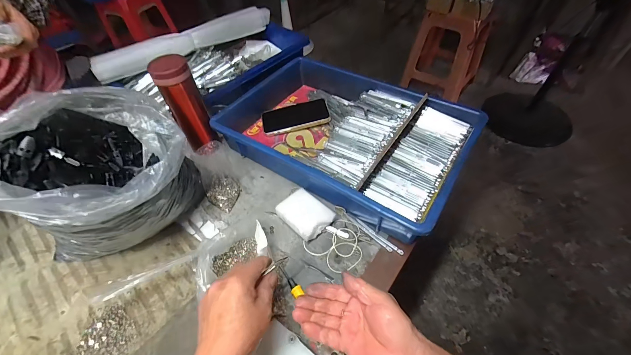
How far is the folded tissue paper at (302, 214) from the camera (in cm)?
44.2
